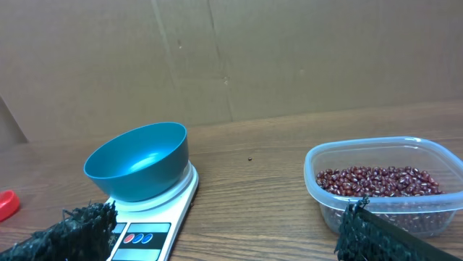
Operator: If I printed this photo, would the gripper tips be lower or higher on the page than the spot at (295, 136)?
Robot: The gripper tips are lower in the photo.
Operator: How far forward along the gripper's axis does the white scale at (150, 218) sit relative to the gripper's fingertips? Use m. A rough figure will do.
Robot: About 0.18 m, forward only.
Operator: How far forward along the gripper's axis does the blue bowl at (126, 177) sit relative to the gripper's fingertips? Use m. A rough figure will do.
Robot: About 0.18 m, forward only.
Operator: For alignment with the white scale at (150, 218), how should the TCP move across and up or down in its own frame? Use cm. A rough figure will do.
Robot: You'd move 12 cm left and 19 cm down.
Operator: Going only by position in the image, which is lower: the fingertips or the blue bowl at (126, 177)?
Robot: In the image, the fingertips appear lower than the blue bowl at (126, 177).
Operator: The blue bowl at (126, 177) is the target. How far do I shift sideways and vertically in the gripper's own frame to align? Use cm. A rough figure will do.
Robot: Go 14 cm left and 12 cm down.
